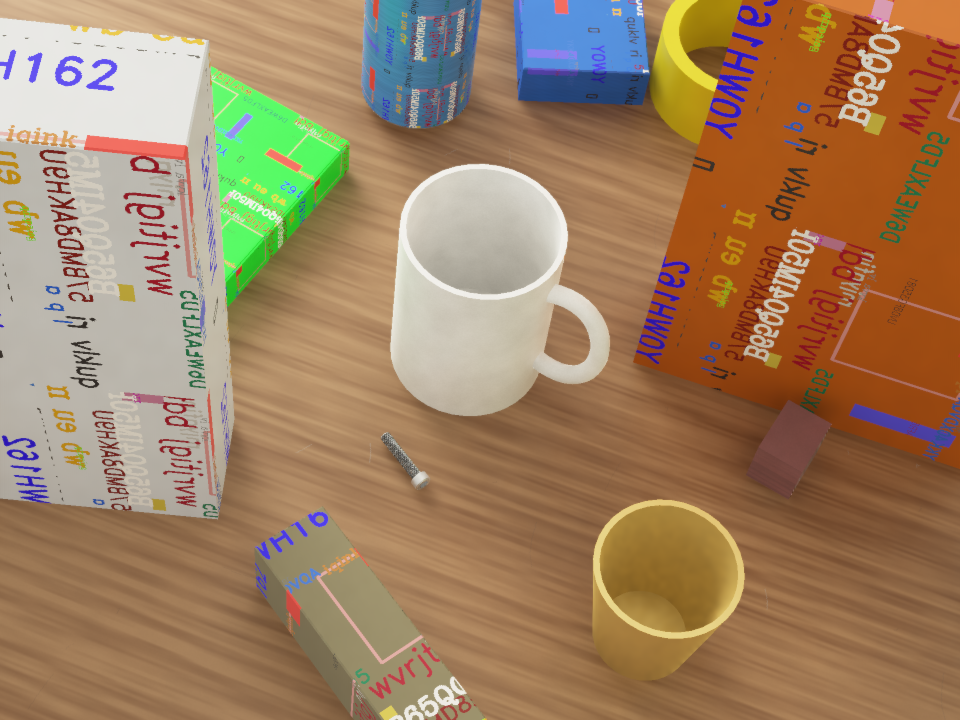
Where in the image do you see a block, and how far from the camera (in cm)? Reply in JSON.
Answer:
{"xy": [788, 449], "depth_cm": 89.3}

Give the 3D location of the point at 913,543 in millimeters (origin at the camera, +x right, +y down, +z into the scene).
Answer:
(228, 96, 904)

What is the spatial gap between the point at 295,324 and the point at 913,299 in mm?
331

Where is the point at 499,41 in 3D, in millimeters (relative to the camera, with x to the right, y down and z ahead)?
(12, -198, 1068)

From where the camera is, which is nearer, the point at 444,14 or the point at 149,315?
the point at 149,315

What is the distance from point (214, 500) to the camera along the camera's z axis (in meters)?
0.858

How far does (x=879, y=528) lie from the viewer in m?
0.907

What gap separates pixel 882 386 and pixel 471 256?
0.229 m

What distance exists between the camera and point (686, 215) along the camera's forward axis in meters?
0.833

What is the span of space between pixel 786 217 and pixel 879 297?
0.067 m

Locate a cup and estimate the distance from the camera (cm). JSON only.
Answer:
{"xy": [661, 586], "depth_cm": 86.5}

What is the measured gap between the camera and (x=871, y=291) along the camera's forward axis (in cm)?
83.5

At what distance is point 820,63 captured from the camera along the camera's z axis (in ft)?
2.382

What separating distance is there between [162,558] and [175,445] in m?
0.078

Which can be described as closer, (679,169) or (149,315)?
(149,315)

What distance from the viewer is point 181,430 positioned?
801 mm

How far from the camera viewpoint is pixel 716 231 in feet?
2.742

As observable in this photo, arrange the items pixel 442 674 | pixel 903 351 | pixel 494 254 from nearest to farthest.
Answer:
pixel 442 674
pixel 903 351
pixel 494 254

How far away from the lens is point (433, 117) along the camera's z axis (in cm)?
101.3
